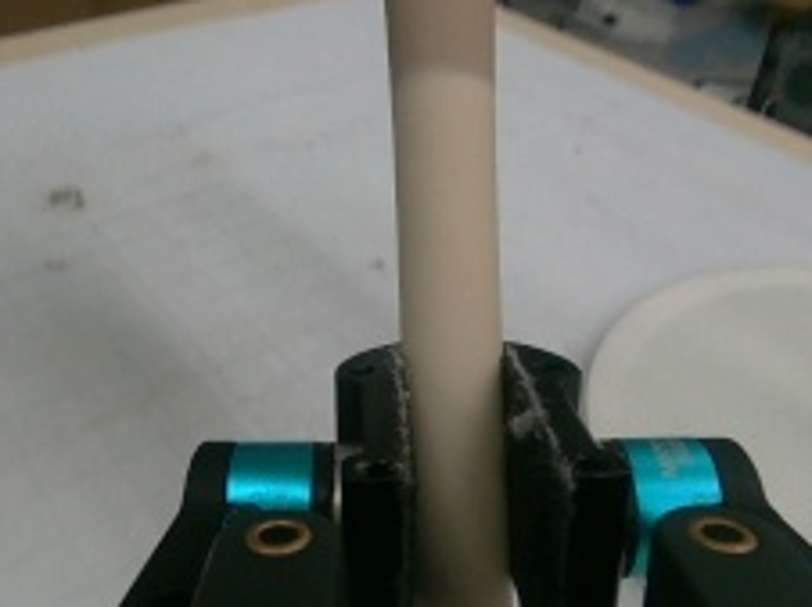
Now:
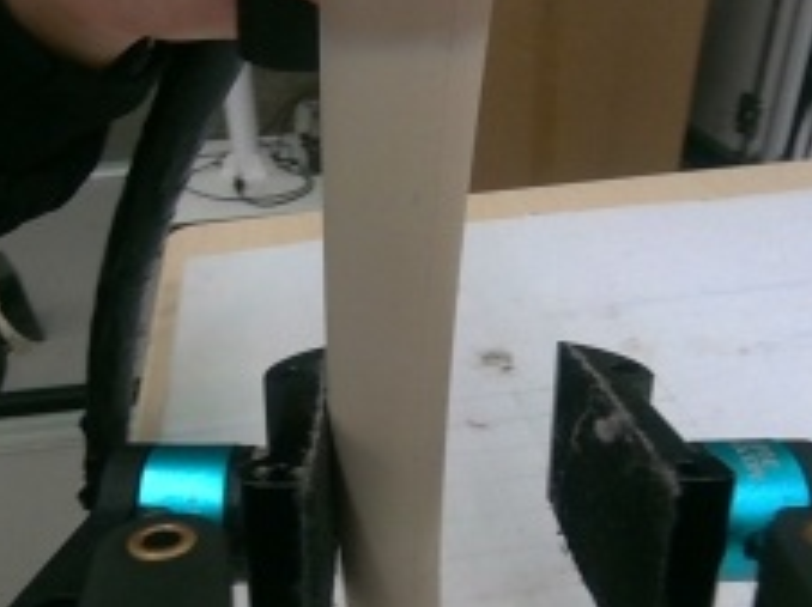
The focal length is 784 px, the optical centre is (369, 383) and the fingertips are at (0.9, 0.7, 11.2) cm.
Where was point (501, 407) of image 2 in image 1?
[79, 243]
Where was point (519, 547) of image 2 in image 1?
[121, 371]
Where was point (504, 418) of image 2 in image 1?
[84, 252]
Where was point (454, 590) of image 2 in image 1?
[67, 426]
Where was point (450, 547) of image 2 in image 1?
[54, 385]
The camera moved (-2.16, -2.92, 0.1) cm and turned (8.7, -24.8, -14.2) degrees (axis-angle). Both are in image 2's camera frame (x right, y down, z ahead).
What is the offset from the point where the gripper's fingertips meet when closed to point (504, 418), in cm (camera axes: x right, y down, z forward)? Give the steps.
In image 1: (84, 252)
Lens distortion: small
Corrected for the turn = (84, 252) rotated by (-8.7, 24.8, 14.2) degrees = (457, 356)
Disparity in y = 356 − 418 = -62 px
Pixels from centre = 356 − 383 = -27 px
Depth = (focal length × move down − pixels from centre × move ahead) ÷ disparity = (784 × (-2.92) − (-27) × 0.1) ÷ (-62) = (-2289.28 − (-2.7)) ÷ (-62) = -2286.58 ÷ (-62) = 36.9 cm
Right of the camera = (x − centre x) × depth ÷ focal length = (504 − 369) × 36.9 ÷ 784 = 6.4 cm
Down from the camera = (y − centre y) × depth ÷ focal length = (418 − 383) × 36.9 ÷ 784 = 1.6 cm
From the fingertips = (right, down, depth) − fingertips = (6.4, 1.6, 36.9) − (0.9, 0.7, 11.2) = (5.5, 0.9, 25.7) cm
If I closed now, would that point be between the fingertips? no
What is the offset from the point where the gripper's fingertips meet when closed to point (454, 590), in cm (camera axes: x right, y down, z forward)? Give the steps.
In image 1: (67, 426)
Lens distortion: small
Corrected for the turn = (67, 426) rotated by (-8.7, 24.8, 14.2) degrees = (400, 510)
Disparity in y = 510 − 590 = -80 px
Pixels from centre = 510 − 383 = 127 px
Depth = (focal length × move down − pixels from centre × move ahead) ÷ disparity = (784 × (-2.92) − 127 × 0.1) ÷ (-80) = (-2289.28 − 12.7) ÷ (-80) = -2301.98 ÷ (-80) = 28.8 cm
Right of the camera = (x − centre x) × depth ÷ focal length = (454 − 369) × 28.8 ÷ 784 = 3.1 cm
Down from the camera = (y − centre y) × depth ÷ focal length = (590 − 383) × 28.8 ÷ 784 = 7.6 cm
From the fingertips = (right, down, depth) − fingertips = (3.1, 7.6, 28.8) − (0.9, 0.7, 11.2) = (2.2, 6.9, 17.6) cm
If I closed now, would that point be between the fingertips? no
